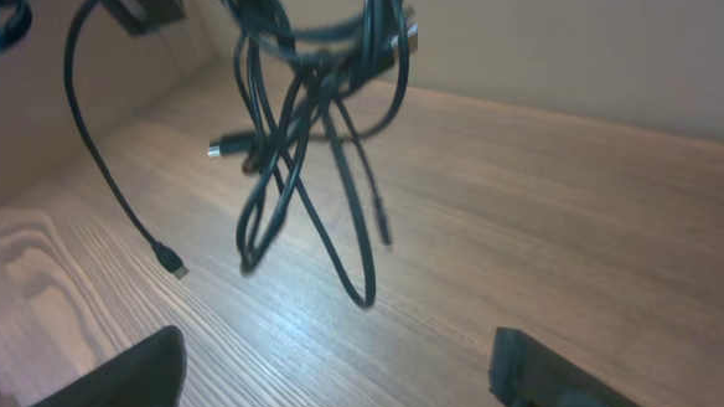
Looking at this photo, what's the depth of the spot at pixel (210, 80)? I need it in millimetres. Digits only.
949
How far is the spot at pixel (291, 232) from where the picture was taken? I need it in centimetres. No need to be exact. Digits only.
55
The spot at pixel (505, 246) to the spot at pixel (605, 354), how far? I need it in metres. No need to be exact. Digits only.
0.14
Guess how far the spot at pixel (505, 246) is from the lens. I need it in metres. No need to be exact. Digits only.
0.47
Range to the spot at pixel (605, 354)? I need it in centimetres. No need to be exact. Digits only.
37
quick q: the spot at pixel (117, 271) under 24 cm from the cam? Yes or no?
no
